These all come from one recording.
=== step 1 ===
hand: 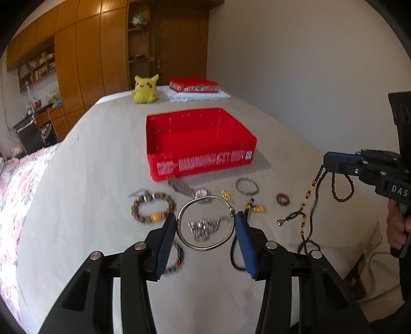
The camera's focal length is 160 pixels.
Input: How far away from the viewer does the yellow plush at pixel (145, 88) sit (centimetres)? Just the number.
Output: 67.2
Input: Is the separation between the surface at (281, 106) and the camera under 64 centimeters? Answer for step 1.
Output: nope
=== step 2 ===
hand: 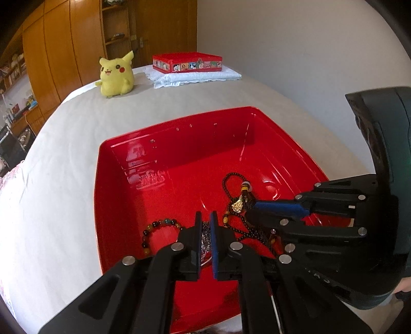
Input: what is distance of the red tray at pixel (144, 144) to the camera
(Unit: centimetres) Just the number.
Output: 21.5
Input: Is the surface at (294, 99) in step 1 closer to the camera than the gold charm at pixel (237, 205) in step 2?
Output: nope
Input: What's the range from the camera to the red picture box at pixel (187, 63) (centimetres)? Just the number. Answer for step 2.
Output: 48.7
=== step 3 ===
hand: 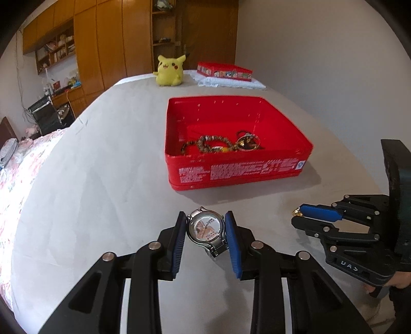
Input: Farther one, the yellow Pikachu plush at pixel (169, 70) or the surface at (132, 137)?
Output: yellow Pikachu plush at pixel (169, 70)
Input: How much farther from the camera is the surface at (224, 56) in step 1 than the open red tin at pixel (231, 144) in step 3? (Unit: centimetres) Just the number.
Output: 146.8
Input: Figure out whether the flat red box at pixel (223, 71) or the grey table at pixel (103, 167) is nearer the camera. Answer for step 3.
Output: grey table
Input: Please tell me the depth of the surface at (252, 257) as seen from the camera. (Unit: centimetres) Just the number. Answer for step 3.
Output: 7.1
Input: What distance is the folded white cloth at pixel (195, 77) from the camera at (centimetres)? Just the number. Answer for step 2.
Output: 49.0
